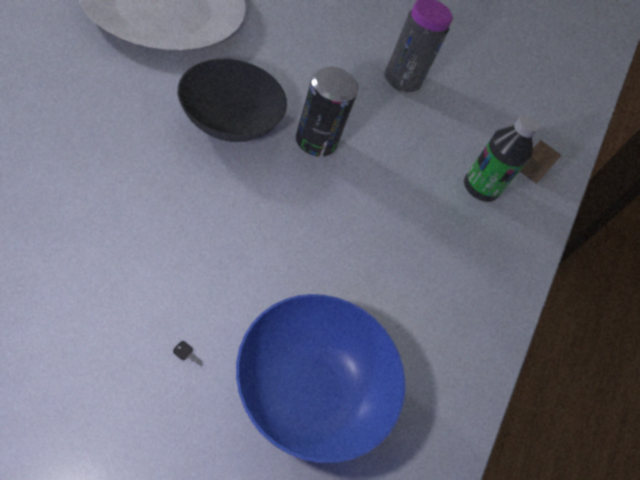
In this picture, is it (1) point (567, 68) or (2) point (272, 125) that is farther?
(1) point (567, 68)

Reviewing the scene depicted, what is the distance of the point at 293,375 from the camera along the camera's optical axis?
65.6cm

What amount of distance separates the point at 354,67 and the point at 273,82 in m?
0.20

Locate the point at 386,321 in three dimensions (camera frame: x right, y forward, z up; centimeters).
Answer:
(8.5, 72.8, -10.4)

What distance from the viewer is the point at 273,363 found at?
654mm

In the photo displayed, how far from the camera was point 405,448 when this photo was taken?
644 millimetres

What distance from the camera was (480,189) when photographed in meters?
0.87

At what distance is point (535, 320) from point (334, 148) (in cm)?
37.6

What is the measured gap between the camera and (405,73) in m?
0.95

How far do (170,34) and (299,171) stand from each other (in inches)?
12.86

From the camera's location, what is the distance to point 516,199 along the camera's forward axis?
2.970 ft

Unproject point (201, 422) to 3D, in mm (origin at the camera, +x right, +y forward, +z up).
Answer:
(-126, 608, -195)

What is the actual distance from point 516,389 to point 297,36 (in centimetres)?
124.8

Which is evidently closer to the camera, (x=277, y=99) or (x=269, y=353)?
(x=269, y=353)

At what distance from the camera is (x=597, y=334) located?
189.9cm

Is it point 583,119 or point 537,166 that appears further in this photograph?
point 583,119

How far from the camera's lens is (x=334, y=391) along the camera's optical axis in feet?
2.15
